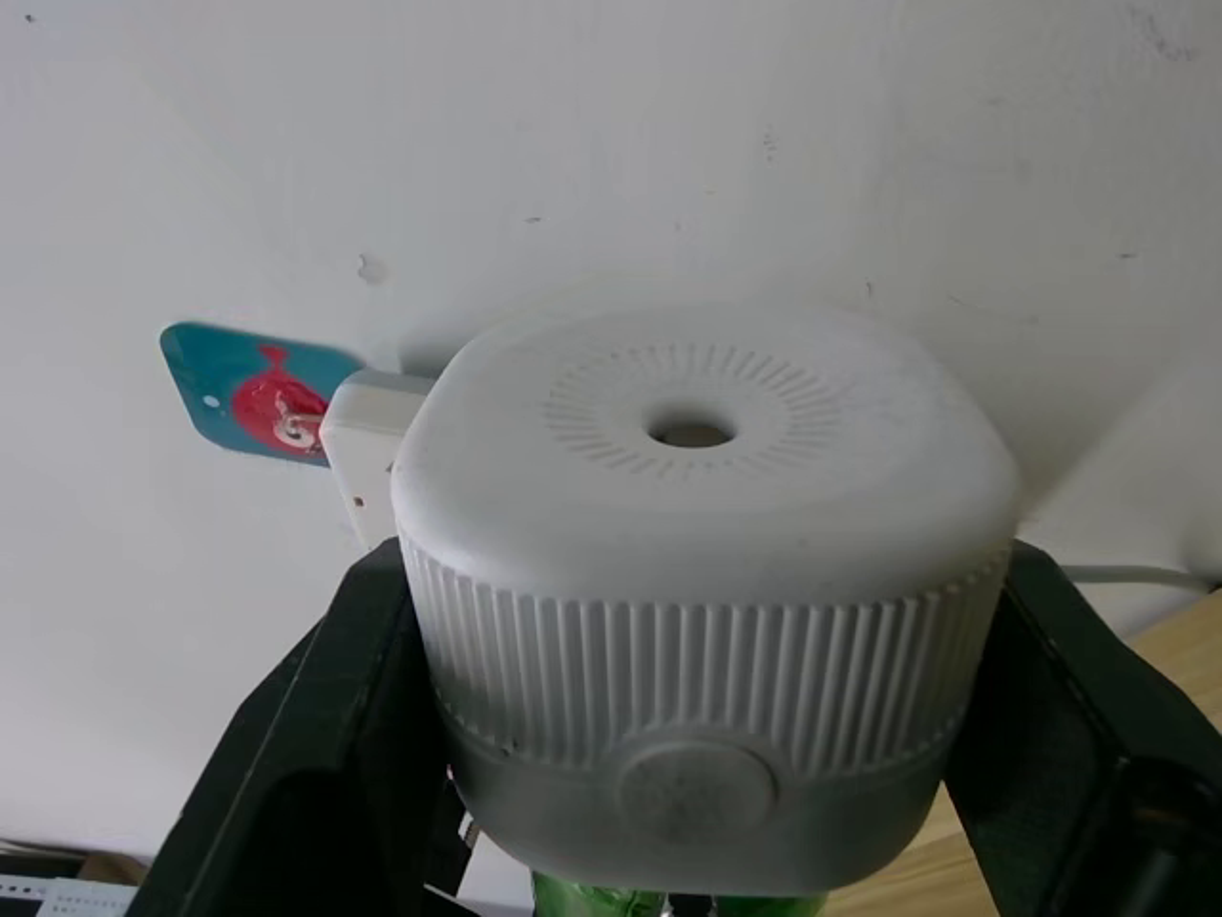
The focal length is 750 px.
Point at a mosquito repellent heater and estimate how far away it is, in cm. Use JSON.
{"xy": [697, 575], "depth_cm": 5.8}
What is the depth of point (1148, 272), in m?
0.222
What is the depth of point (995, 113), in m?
0.190
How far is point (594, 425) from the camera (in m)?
0.073
